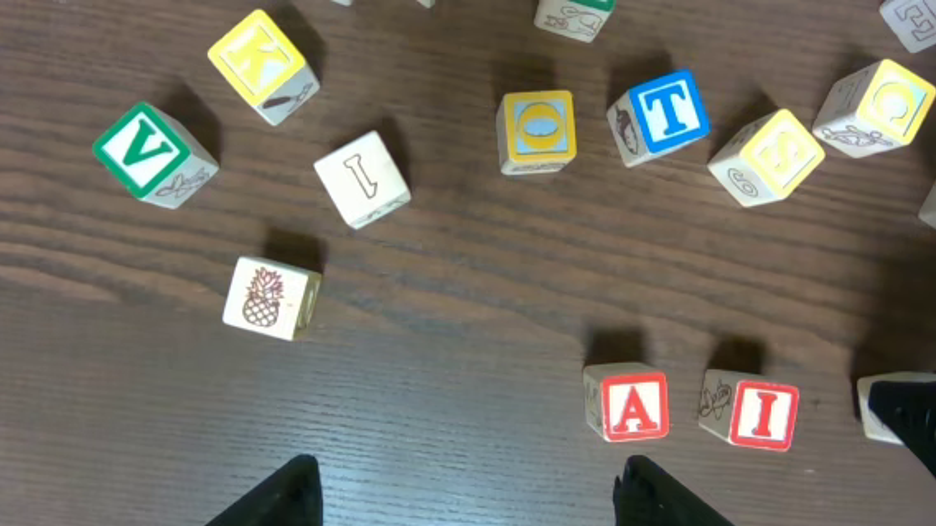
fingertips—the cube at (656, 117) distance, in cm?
19.5 centimeters.
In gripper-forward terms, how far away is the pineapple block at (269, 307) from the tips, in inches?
5.1 inches.
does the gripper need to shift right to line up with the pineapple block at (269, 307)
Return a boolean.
False
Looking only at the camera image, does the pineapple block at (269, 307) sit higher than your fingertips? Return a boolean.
True.
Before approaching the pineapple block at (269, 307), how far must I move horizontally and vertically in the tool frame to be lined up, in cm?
8.2 centimeters to the left, 3.1 centimeters down.
